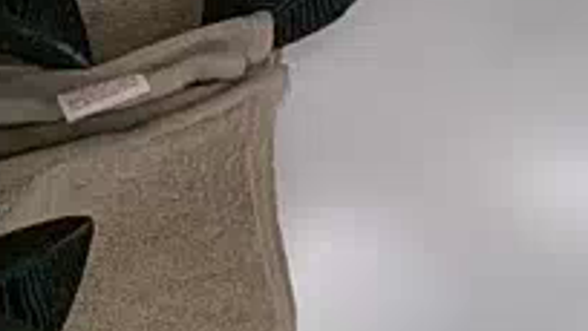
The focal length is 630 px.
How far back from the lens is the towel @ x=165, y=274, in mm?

292 millimeters

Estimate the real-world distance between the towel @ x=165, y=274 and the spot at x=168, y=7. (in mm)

121 millimeters

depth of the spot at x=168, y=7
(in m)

0.272 meters

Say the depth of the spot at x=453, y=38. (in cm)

37.6 centimeters

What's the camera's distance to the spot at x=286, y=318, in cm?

33.1 centimeters

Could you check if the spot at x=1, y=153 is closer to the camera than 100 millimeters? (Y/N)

N

